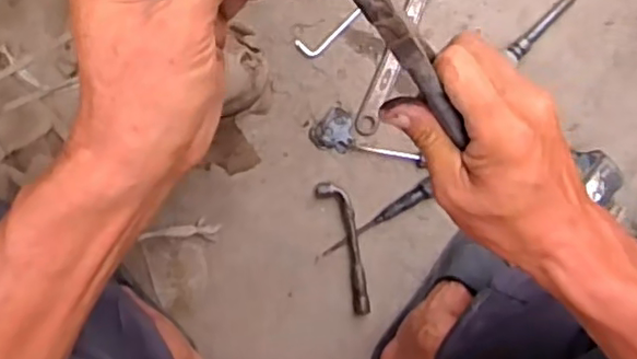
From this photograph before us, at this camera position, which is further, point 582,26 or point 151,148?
point 582,26

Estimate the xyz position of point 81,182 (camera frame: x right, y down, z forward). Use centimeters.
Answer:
(-10.2, 0.1, 28.5)

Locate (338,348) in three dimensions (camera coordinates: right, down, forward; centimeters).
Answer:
(2.5, 21.7, 84.1)

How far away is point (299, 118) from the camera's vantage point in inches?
33.72

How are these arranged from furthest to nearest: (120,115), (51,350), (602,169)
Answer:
(602,169)
(51,350)
(120,115)

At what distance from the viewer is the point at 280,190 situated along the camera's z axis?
33.38 inches

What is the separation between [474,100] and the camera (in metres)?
0.332

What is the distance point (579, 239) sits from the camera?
0.360 meters

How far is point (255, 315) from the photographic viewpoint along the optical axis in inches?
33.08

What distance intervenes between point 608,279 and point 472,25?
58.7 cm

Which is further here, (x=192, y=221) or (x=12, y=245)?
(x=192, y=221)

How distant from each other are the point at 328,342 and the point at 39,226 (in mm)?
599

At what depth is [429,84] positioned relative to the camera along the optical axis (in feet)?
1.096

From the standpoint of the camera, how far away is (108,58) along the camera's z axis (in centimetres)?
27.3

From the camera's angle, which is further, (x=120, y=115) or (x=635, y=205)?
(x=635, y=205)

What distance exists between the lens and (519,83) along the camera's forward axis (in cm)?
34.6

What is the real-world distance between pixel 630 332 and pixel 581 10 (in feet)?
2.166

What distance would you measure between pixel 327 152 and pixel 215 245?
0.186 metres

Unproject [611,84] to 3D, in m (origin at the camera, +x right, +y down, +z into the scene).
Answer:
(0.403, -0.130, 0.897)

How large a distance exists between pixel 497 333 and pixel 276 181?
1.115ft

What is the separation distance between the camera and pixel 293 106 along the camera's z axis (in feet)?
2.804

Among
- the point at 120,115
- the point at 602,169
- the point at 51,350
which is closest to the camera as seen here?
the point at 120,115

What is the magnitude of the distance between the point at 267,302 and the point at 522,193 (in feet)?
1.815
